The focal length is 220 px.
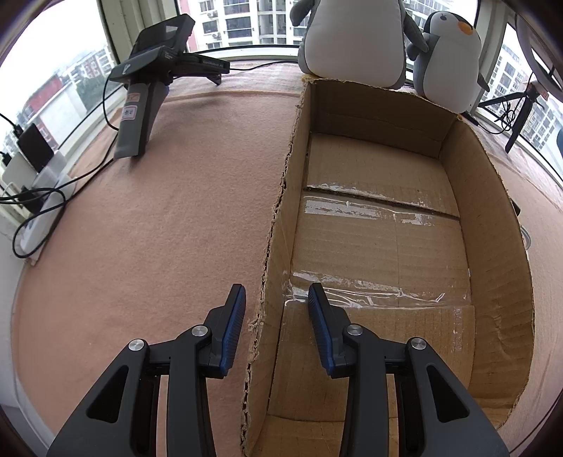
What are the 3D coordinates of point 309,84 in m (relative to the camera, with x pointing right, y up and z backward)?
(0.023, 0.114, -0.136)

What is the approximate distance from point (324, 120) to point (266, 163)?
65 mm

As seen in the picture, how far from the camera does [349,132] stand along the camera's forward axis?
170 millimetres

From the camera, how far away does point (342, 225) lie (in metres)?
0.136

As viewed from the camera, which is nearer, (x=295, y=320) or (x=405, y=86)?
(x=295, y=320)

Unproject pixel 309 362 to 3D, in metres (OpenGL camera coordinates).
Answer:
(0.016, -0.067, -0.097)

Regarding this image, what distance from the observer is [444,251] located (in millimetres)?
124

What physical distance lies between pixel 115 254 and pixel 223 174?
0.108 meters

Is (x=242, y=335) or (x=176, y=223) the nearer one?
(x=242, y=335)

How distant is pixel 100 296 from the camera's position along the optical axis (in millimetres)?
117

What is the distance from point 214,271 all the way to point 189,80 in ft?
1.123

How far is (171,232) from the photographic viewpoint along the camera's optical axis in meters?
0.140

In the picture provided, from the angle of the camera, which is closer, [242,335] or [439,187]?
[242,335]

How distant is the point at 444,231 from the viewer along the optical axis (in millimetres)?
131

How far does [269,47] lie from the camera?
0.966 ft

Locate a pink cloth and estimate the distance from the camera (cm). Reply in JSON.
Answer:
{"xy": [158, 229], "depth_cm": 14.1}

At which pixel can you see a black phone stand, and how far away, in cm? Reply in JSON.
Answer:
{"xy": [147, 94], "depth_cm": 16.0}

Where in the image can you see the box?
[492,246]

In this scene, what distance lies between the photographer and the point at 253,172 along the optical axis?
162 mm

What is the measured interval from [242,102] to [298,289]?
0.215m
